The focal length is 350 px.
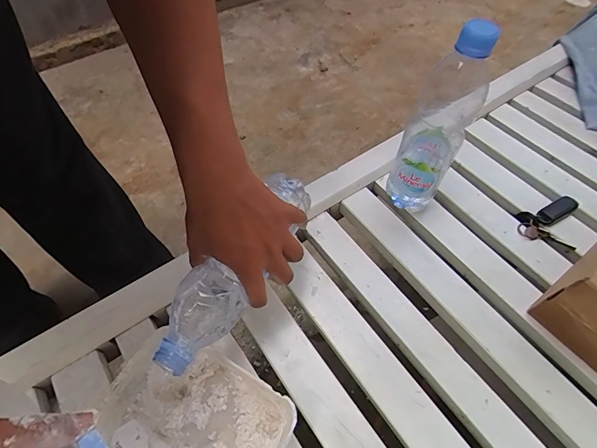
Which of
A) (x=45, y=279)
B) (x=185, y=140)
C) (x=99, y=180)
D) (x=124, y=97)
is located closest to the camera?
(x=185, y=140)

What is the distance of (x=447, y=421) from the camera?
355 mm

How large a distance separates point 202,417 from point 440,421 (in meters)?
0.239

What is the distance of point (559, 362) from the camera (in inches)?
15.56

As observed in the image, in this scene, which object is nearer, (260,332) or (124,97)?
(260,332)

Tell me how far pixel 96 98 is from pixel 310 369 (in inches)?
51.49

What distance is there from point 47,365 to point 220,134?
1.027 feet

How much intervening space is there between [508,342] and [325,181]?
0.996 feet

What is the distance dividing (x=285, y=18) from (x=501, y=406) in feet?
5.477

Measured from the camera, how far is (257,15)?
1562 mm

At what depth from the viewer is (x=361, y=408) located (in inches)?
14.20

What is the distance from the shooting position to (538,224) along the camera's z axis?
0.481m

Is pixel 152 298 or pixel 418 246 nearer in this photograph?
pixel 152 298

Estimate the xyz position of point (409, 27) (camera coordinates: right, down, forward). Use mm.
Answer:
(511, -902, 1598)

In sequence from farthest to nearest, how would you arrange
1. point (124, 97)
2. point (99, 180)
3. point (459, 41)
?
1. point (124, 97)
2. point (99, 180)
3. point (459, 41)

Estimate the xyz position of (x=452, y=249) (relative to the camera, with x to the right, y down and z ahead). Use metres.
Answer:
(0.205, 0.034, 0.464)

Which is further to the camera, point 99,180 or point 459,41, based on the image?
point 99,180

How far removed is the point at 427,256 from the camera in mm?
458

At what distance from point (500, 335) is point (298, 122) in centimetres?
94.5

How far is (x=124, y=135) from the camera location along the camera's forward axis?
1140mm

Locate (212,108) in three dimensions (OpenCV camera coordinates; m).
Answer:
(-0.068, -0.091, 0.274)

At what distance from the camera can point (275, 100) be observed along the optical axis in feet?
4.134

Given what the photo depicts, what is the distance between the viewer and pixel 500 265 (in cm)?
45.3
